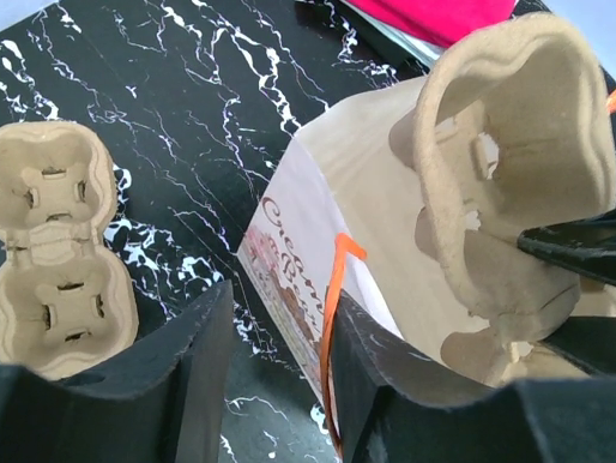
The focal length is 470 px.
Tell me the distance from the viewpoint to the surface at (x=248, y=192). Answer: 48.7 cm
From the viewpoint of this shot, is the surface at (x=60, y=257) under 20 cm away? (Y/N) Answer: N
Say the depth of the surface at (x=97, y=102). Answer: 47.5 cm
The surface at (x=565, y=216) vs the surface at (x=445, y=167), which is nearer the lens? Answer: the surface at (x=445, y=167)
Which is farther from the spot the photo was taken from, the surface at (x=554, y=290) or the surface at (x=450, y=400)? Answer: the surface at (x=554, y=290)
